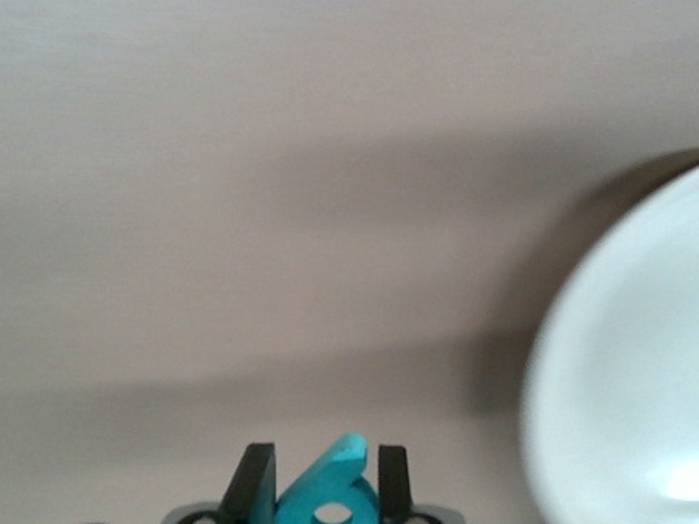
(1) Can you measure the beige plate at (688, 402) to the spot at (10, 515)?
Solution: About 29.1 cm apart.
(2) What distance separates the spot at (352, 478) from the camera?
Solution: 14.9 cm.
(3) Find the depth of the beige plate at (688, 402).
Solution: 24.5 cm from the camera.
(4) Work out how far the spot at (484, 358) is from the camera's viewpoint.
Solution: Approximately 24.0 cm.
